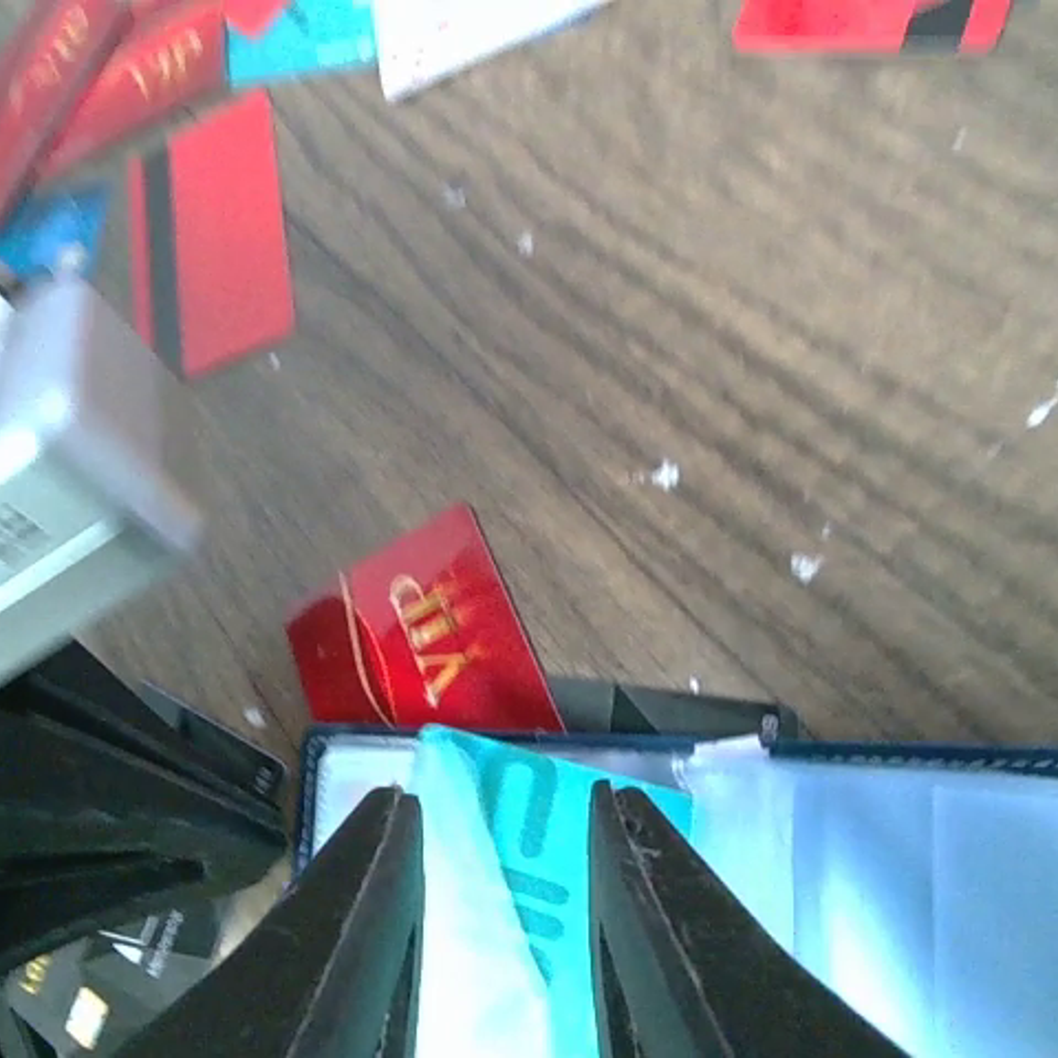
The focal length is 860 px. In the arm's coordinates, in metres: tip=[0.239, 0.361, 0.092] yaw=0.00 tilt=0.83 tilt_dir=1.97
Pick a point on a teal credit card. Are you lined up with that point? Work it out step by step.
Teal credit card: pixel (549, 882)
Where the gripper would land if lowered straight down: (658, 826)
Gap right in the picture ≈ -0.015 m
Gap up in the picture ≈ -0.009 m
Picture right, in the arm's axes = (cos(yaw), sin(yaw)) = (cos(0.00), sin(0.00)) = (1.000, 0.000)
Picture up, in the arm's axes = (-sin(yaw), cos(yaw)) = (0.000, 1.000)
Move = gap right × picture right + gap up × picture up = -0.015 × (1.000, 0.000) + (-0.009) × (0.000, 1.000) = (-0.015, -0.009) m
Goal = tip + move = (0.239, 0.361) + (-0.015, -0.009) = (0.224, 0.352) m
Distance to move = √((-0.015)² + (-0.009)²) = 0.017 m
Lined up (within 0.02 m)? 0.017 < 0.02, so yes
